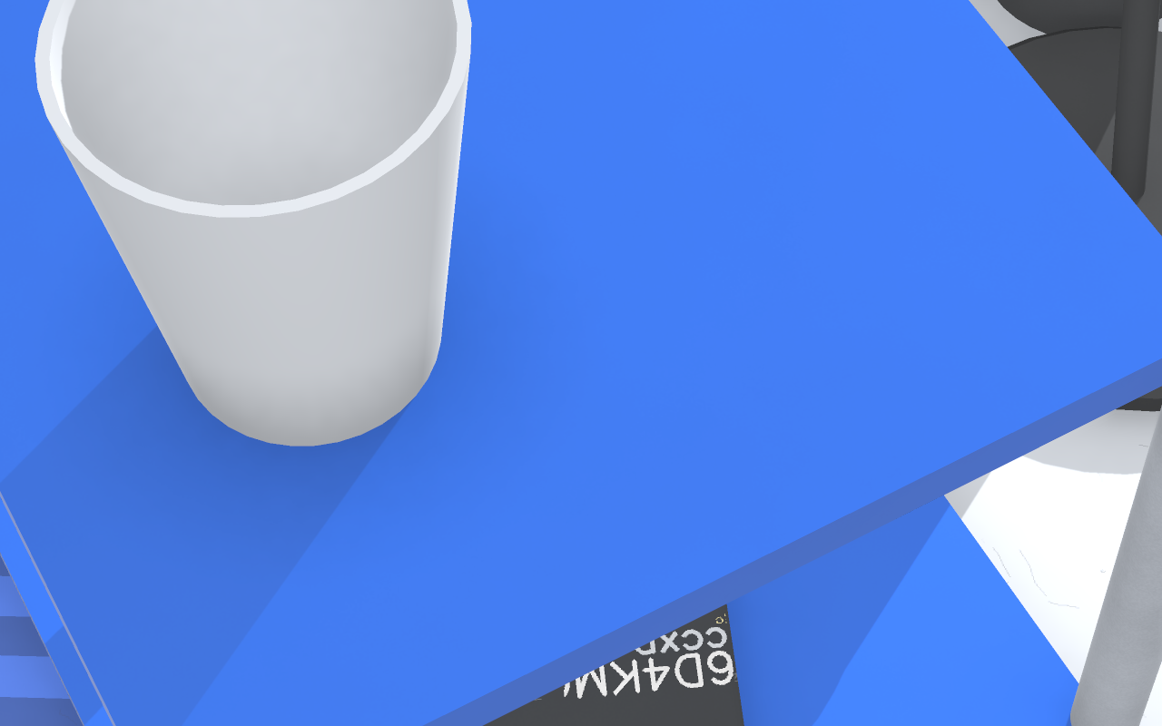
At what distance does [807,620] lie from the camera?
85.6cm

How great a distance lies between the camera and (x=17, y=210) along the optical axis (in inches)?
26.62

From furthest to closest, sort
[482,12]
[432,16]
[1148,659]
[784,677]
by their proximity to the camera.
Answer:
[784,677], [1148,659], [482,12], [432,16]

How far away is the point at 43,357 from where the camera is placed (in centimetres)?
65.2

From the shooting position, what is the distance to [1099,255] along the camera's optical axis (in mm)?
661

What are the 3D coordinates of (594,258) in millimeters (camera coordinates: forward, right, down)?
(664, 3, -26)

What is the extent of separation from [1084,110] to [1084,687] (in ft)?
0.79

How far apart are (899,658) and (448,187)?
0.32m

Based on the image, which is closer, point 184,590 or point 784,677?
point 184,590

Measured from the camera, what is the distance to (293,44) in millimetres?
619

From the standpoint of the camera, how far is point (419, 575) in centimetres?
61.8

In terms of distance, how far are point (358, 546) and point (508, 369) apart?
59 mm

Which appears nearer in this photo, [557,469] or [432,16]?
[432,16]

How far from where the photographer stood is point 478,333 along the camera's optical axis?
653 millimetres

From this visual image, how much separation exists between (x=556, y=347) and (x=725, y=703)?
0.22 meters

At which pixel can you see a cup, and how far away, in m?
(264,127), 0.638 m

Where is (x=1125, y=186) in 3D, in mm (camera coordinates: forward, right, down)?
(933, 187, -61)

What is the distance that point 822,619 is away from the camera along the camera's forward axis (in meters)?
0.86
